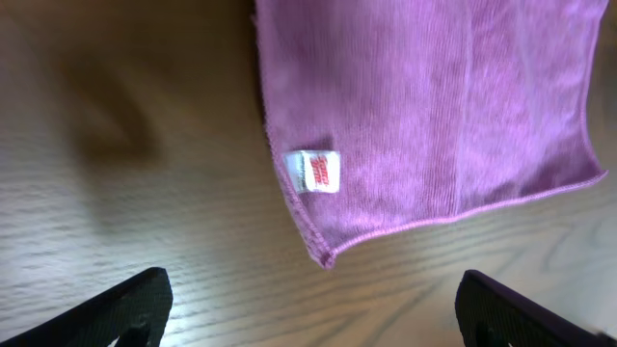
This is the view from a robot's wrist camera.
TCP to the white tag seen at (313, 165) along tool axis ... 8 cm
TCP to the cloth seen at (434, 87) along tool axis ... 12 cm
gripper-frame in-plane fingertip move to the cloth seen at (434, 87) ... right: 8 cm, up: 4 cm
